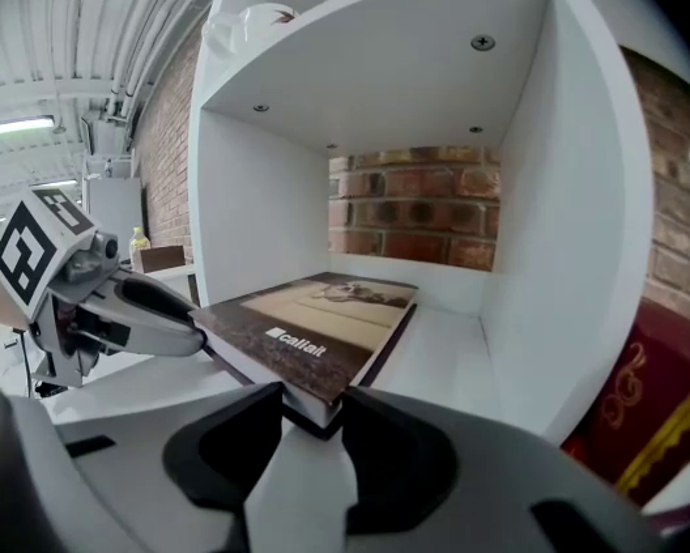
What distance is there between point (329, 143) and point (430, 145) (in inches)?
5.41

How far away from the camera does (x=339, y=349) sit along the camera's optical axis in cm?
12.0

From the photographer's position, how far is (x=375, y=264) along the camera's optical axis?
322 mm

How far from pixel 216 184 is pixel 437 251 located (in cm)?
34.5

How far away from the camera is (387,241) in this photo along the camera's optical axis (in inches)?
15.23

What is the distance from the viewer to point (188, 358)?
140 millimetres

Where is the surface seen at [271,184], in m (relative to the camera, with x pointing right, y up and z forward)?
(-0.086, 0.112, 0.217)

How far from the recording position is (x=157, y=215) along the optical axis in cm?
111.5

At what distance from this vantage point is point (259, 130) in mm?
185

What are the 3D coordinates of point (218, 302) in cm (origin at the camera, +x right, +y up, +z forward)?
(-13.0, -2.6, 17.9)

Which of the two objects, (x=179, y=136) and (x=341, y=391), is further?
(x=179, y=136)

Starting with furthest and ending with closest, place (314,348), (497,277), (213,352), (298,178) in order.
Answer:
(298,178)
(497,277)
(213,352)
(314,348)

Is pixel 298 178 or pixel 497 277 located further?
pixel 298 178

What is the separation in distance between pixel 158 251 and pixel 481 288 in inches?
40.50

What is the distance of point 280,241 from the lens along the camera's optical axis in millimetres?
246

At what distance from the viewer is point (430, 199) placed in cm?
33.5

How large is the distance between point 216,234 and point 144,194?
89.77 inches

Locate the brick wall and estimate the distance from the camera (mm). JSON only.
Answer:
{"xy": [416, 208], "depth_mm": 350}
